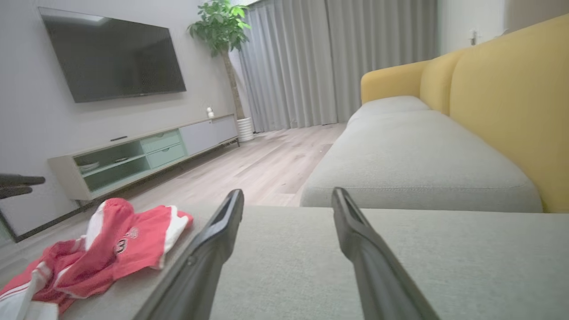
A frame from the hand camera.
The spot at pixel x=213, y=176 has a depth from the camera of 2.115 m.
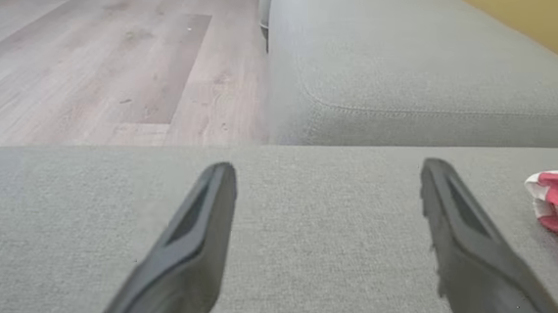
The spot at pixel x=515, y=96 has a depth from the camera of 0.681 m.
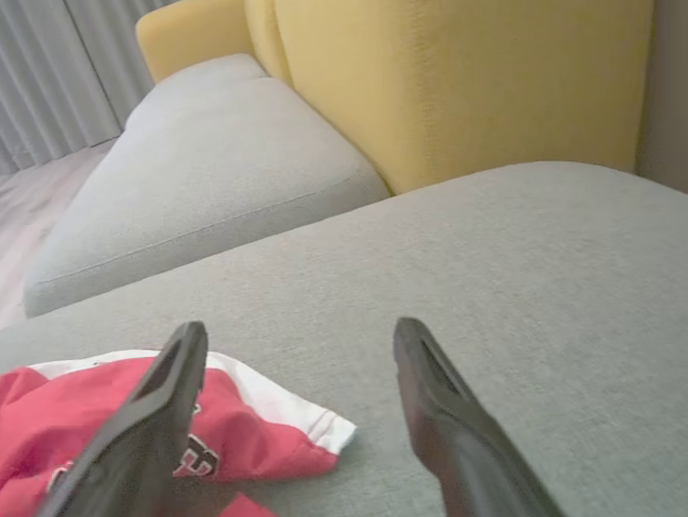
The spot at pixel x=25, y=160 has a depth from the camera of 3.395 m.
